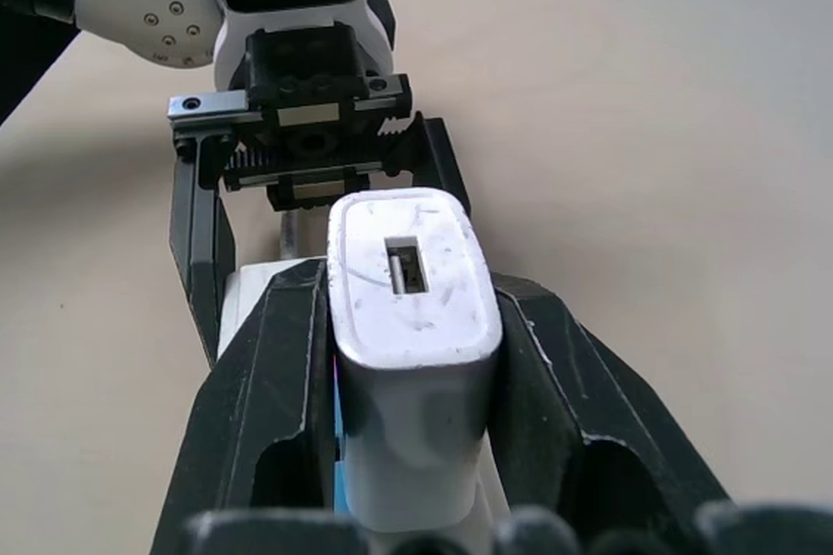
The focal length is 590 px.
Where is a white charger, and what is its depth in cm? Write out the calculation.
Position in the image: (412, 301)
Opposite edges: (339, 366), (495, 352)
Size in the image = sqrt((495 - 339)^2 + (366 - 352)^2) = 157 px
True size ≈ 2.0 cm
Depth = focal length * true size / size in the image = 590 * 2.0 / 157 = 7.5 cm
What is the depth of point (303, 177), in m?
0.204
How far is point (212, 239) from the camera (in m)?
0.162
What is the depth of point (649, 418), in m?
0.062
